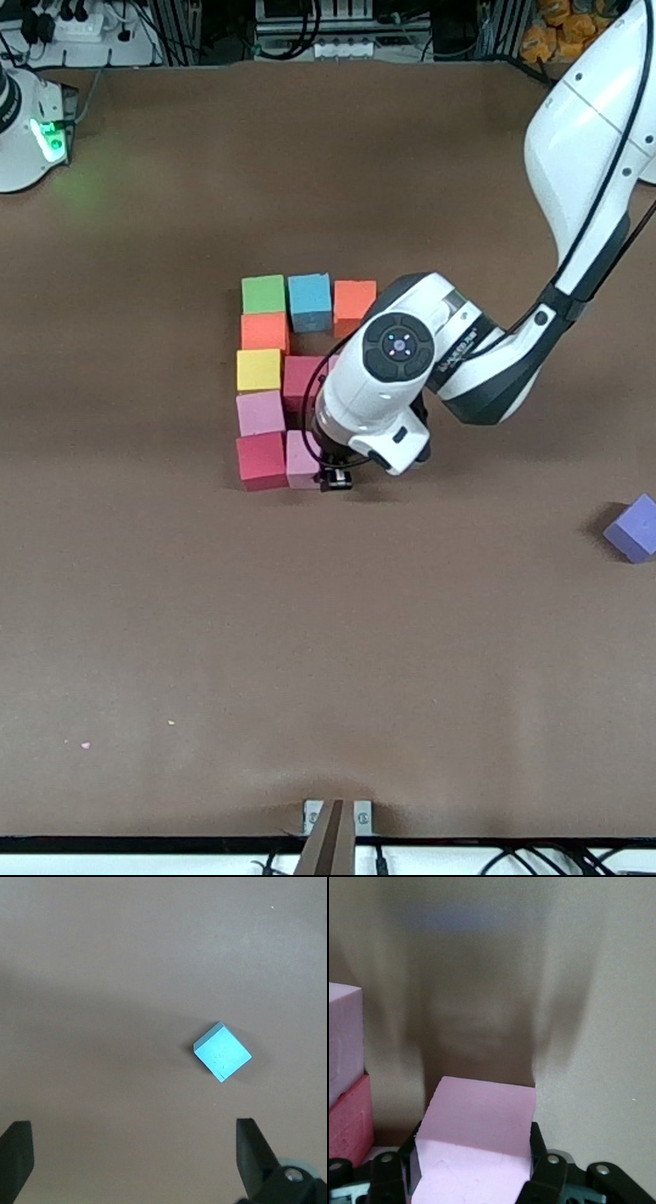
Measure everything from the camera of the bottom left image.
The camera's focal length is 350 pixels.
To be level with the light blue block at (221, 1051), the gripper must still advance 13.2 inches.
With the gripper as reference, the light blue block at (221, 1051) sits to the right.
